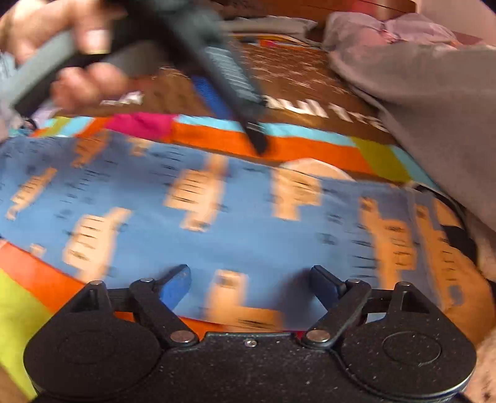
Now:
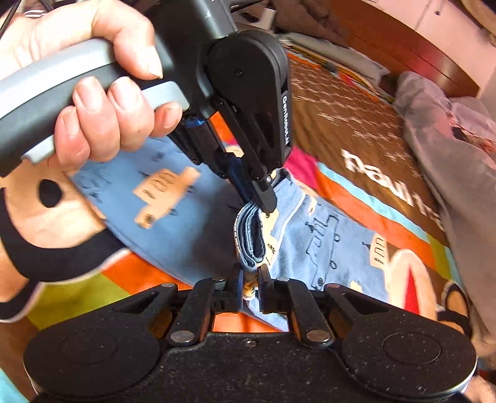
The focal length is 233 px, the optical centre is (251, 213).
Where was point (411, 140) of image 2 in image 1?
[334, 65]
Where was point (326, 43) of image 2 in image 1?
[238, 20]
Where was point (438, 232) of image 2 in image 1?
[376, 133]
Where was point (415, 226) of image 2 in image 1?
[328, 134]
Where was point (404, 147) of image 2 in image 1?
[328, 74]
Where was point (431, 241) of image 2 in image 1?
[359, 144]
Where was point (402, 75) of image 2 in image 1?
[328, 18]
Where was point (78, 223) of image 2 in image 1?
out of view
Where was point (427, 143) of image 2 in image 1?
[355, 61]
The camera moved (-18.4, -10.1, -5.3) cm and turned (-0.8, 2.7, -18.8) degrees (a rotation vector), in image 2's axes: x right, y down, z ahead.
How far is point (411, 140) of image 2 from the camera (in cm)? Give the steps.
In image 1: (334, 65)
Lens distortion: too large to triangulate
Depth ≈ 60.8 cm
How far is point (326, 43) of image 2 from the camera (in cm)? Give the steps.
In image 1: (238, 20)
Lens distortion: too large to triangulate
Depth ≈ 101.5 cm
